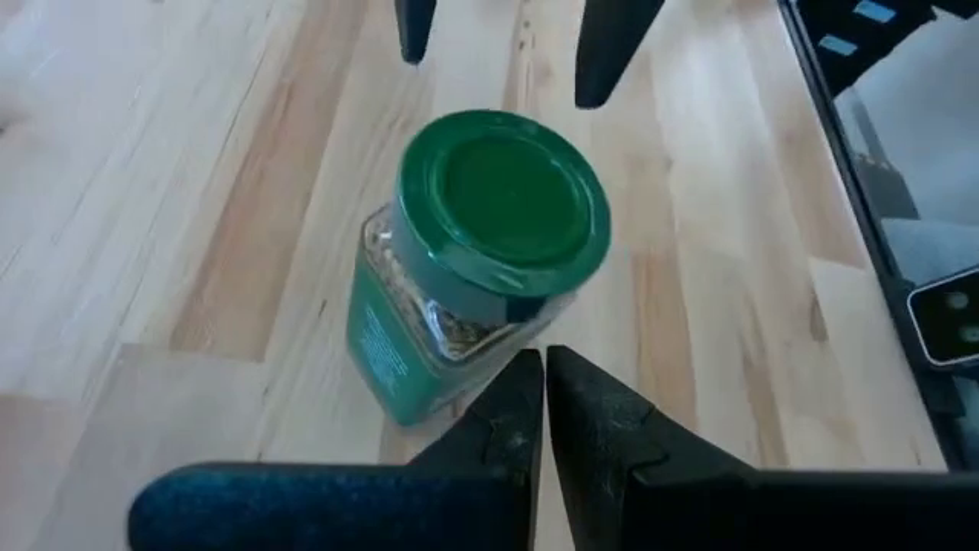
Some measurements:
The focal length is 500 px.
The green-lidded jar @ column 484, row 245 and the round green lid @ column 500, row 196: distance?
1.2 centimeters.

Width across the round green lid @ column 500, row 196, please.
4.3 centimeters.

At what distance from the camera does the round green lid @ column 500, row 196 appear?
9.5 centimeters.

depth from camera for the green-lidded jar @ column 484, row 245
8.8 centimeters.

